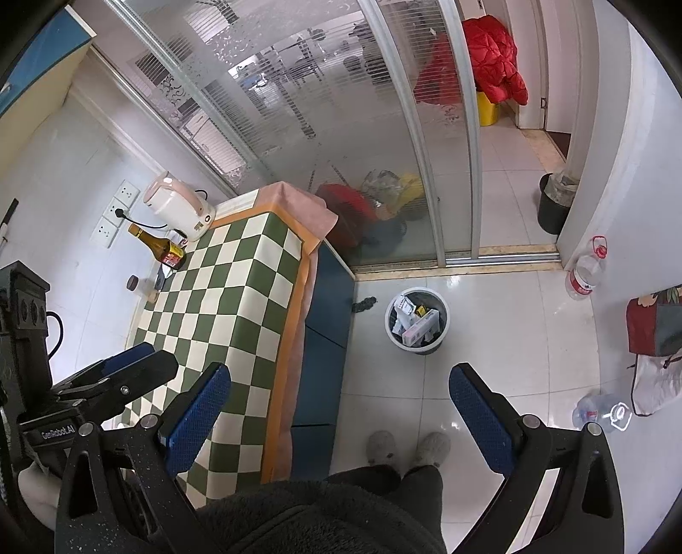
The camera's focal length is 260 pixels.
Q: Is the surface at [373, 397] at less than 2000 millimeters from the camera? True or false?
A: True
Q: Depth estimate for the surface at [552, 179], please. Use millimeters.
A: 906 millimeters
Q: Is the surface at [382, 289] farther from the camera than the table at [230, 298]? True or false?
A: True
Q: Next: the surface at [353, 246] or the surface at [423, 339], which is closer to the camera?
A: The surface at [423, 339]
